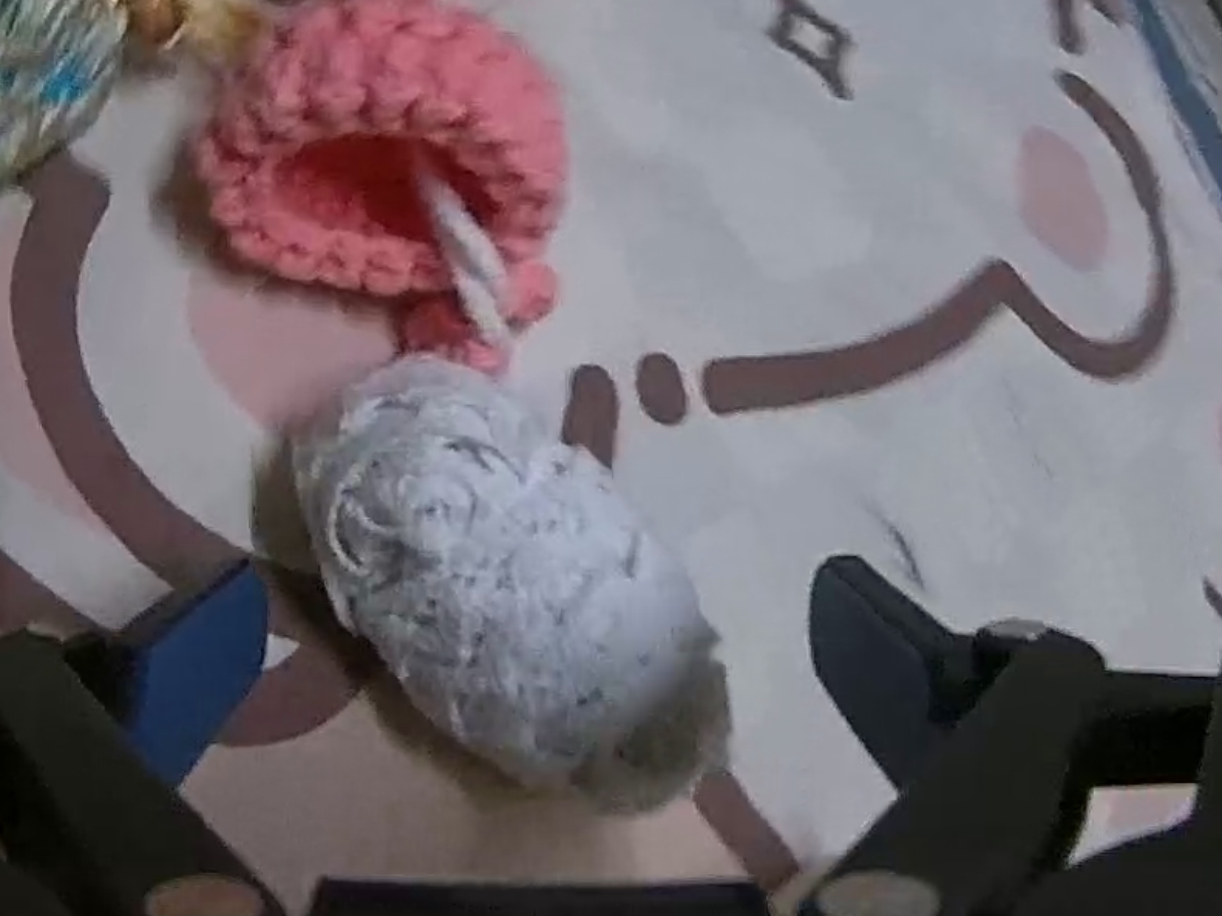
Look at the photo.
i wonder if the yarn ball near (496, 580) is wider than 3 centimeters -> Yep
Work out how long the yarn ball near (496, 580) is. -> 7.9 centimeters
Roughly how far is the doll near (369, 53) from the yarn ball near (496, 580) in the actual scene? -> 7.8 centimeters
